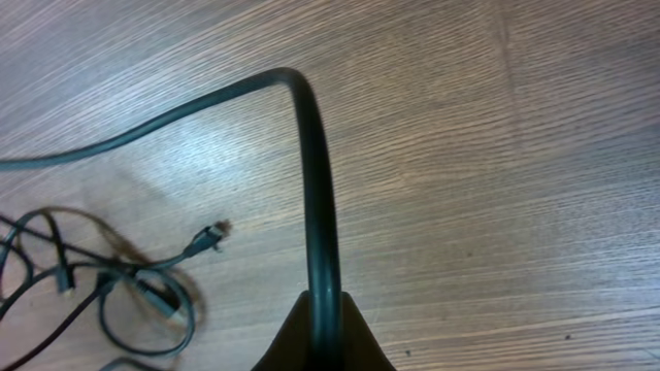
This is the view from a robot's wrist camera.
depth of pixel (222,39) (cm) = 22.9
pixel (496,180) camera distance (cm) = 21.5
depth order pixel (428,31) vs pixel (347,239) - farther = pixel (347,239)
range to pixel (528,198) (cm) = 21.4
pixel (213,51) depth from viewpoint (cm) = 23.3
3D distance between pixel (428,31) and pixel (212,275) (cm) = 25.0
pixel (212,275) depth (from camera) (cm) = 28.8
